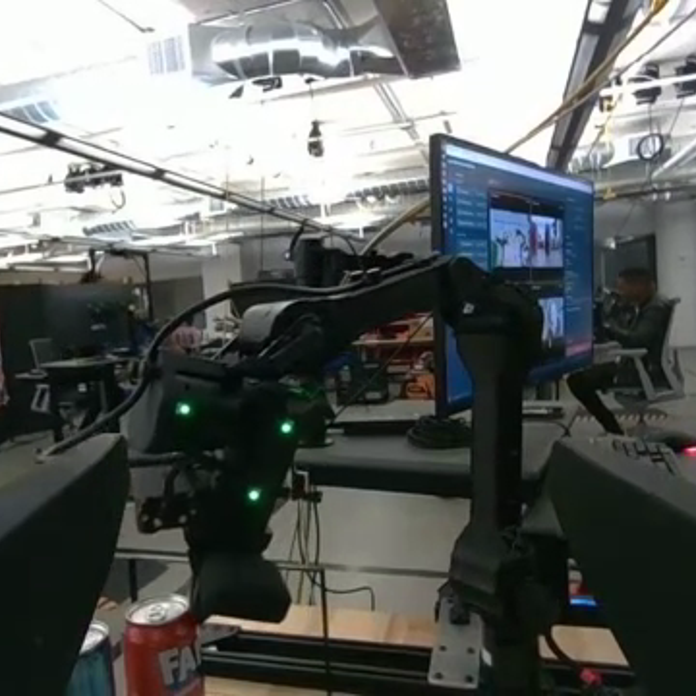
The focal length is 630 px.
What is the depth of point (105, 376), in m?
4.287
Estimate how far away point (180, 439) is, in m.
0.429
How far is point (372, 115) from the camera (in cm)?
495.6
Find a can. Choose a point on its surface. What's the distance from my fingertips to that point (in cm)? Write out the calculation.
Where the fingertips would meet: at (342, 463), depth ≈ 11.0 cm
Can: at (159, 635), depth ≈ 51.1 cm
Ahead = object depth - fingertip depth = 51.1 - 11.0 = 40.1 cm
Right of the fingertips ≈ -11.2 cm
Down from the fingertips ≈ 21.1 cm
Straight-line distance = √(ahead² + right² + down²) = √(40.1² + (-11.2)² + 21.1²) = 46.7 cm
